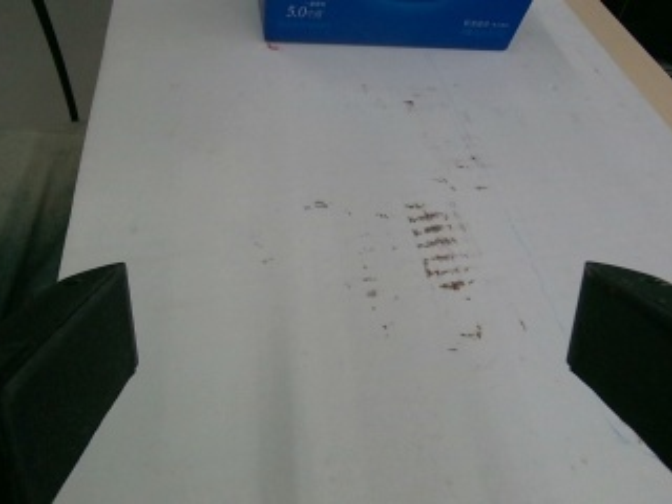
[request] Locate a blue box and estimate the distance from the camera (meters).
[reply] <395, 24>, 0.421 meters
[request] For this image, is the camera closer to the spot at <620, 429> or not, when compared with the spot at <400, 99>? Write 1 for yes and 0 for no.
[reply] 1
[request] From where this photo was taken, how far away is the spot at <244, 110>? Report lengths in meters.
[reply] 0.359 meters
